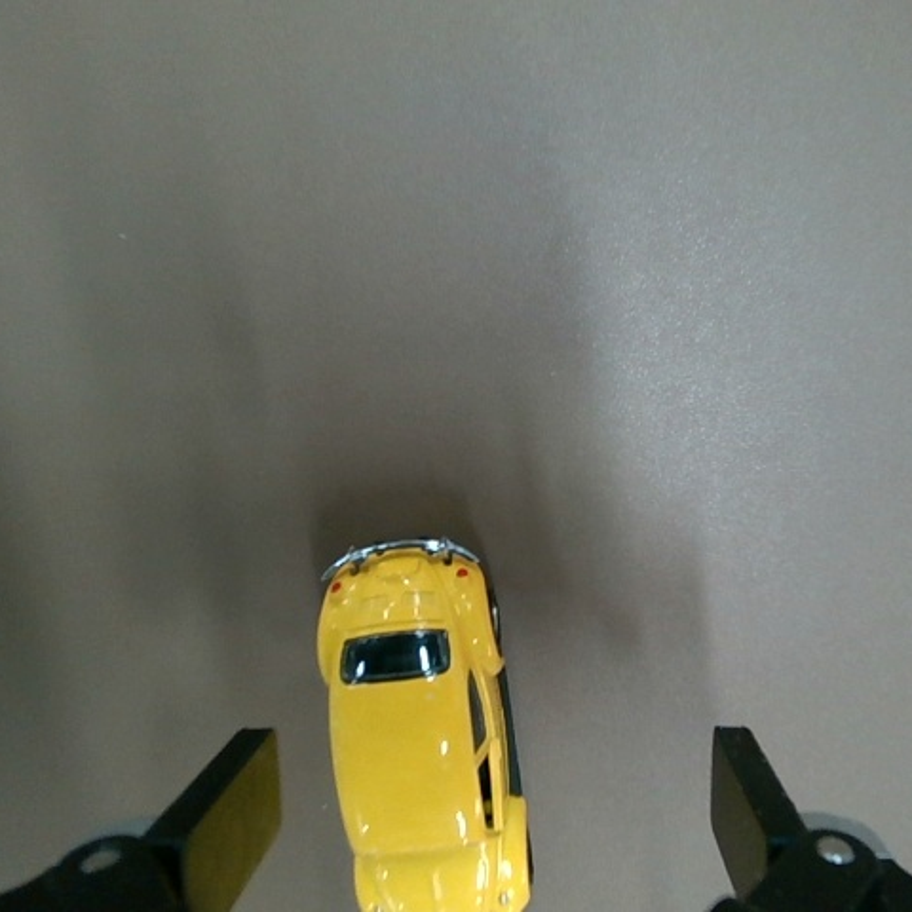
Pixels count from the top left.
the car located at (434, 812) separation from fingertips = 2.9 cm.
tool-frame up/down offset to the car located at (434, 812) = Down: 2.3 cm.
